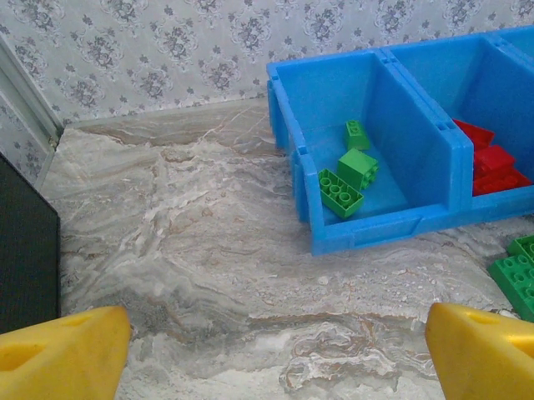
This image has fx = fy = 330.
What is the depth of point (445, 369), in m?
0.08
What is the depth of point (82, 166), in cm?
48.6
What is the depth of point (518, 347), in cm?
6.8
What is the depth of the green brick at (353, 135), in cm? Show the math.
Actual size ≈ 2.8 cm
Edge pixels: (345, 135), (366, 135)
Apparent size = 366 - 345 = 21 px
Distance from the camera = focal length * actual size / apparent size = 330 * 2.8 / 21 = 44.0 cm
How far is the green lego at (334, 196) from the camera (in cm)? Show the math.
Actual size ≈ 3.6 cm
Edge pixels: (327, 206), (345, 182)
Apparent size = sqrt((345 - 327)^2 + (206 - 182)^2) = 30 px
Distance from the camera = focal length * actual size / apparent size = 330 * 3.6 / 30 = 39.6 cm
